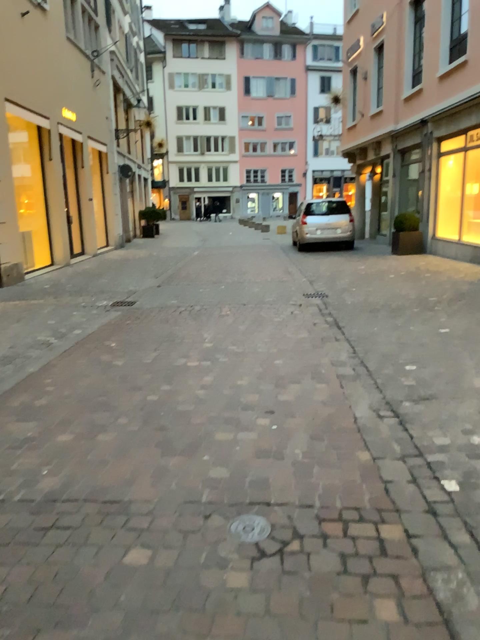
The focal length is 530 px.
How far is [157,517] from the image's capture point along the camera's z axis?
224cm

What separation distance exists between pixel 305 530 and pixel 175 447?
0.99 m

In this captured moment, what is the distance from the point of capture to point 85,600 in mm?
1766

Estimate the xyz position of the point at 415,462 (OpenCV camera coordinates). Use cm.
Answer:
(90, 77, 271)

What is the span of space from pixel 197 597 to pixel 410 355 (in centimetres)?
316

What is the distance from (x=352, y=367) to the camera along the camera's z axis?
4.23 metres

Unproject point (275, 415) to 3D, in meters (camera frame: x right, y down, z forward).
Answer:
(0.23, 0.65, 3.34)

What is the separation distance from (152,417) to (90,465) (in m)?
0.66

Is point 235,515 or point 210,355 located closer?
point 235,515

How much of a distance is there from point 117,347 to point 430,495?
3.28 metres

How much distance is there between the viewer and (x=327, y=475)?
2.58 metres

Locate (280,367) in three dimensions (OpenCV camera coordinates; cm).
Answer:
(33, 44, 426)

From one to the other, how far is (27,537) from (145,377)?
2.01 m

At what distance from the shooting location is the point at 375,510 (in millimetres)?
2287

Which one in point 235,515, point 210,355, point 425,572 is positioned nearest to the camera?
point 425,572

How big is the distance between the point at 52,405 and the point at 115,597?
6.80 ft

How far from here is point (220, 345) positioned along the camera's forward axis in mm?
4906

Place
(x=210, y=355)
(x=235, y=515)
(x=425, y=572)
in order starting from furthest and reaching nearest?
(x=210, y=355), (x=235, y=515), (x=425, y=572)

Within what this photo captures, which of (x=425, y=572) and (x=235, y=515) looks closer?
(x=425, y=572)

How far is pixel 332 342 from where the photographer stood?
4.91 metres

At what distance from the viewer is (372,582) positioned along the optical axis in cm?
184

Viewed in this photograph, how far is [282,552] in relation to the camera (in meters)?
2.00
